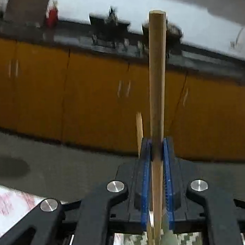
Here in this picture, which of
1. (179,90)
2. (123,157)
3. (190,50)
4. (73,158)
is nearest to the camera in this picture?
(179,90)

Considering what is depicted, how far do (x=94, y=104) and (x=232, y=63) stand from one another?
53.54 inches

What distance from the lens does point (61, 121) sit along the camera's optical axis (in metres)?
1.46

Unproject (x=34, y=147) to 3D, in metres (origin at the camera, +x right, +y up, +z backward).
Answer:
(-0.646, -0.198, -1.484)

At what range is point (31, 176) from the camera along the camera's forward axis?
4.057ft

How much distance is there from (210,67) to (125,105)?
67.3 cm

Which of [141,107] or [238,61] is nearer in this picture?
[141,107]

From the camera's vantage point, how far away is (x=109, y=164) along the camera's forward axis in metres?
1.51

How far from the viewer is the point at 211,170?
159.8cm

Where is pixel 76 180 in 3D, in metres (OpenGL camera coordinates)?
(-0.293, -0.365, -1.308)

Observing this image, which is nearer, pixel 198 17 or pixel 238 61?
pixel 198 17

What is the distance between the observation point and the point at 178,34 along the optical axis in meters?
1.39

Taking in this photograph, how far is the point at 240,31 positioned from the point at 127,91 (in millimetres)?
1290

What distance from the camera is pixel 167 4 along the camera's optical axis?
1.60 metres

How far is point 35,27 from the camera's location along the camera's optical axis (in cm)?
150.8

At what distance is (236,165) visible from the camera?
169.1 cm

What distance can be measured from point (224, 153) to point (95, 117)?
1.05 m
